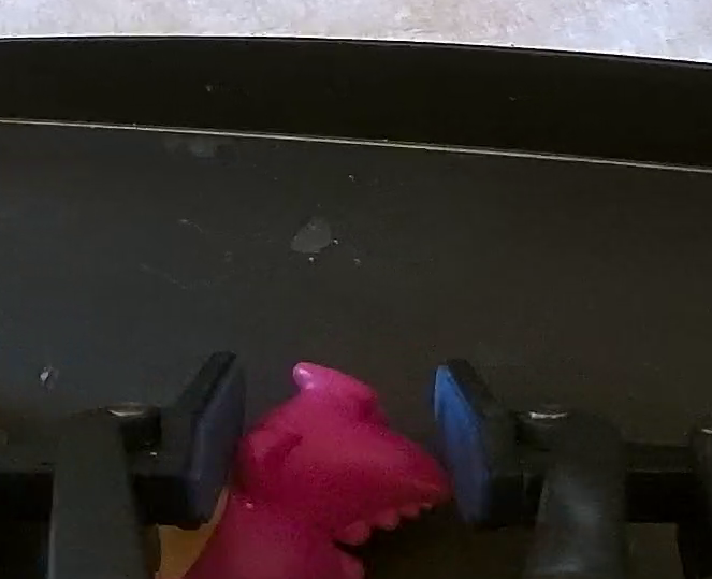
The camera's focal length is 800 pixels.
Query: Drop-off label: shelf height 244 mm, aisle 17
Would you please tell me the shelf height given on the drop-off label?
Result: 244 mm.
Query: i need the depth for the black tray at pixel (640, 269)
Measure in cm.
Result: 16.3 cm
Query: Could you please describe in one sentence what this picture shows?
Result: A bright pink toy animal lies on a dark surface between the two blue-padded jaws of a gripper.
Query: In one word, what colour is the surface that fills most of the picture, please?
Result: Black.
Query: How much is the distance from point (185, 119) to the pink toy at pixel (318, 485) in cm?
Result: 12.3 cm
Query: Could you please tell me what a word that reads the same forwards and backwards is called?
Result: It is called a palindrome.
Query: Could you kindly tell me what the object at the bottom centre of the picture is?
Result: It is a pink toy that looks like a dinosaur or similar creature.
